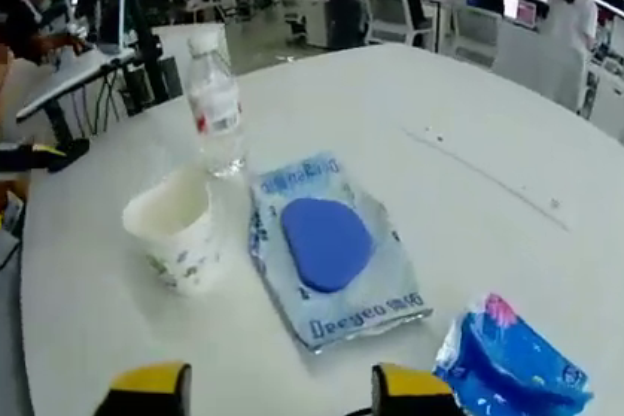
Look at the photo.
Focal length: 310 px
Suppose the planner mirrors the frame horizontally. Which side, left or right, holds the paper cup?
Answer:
right
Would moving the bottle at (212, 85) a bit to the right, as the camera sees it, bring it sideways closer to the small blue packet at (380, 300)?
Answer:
yes
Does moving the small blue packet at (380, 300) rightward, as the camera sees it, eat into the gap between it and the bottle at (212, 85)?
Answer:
no
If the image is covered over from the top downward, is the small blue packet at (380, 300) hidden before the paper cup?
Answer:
no
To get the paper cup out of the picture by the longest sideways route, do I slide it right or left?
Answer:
right
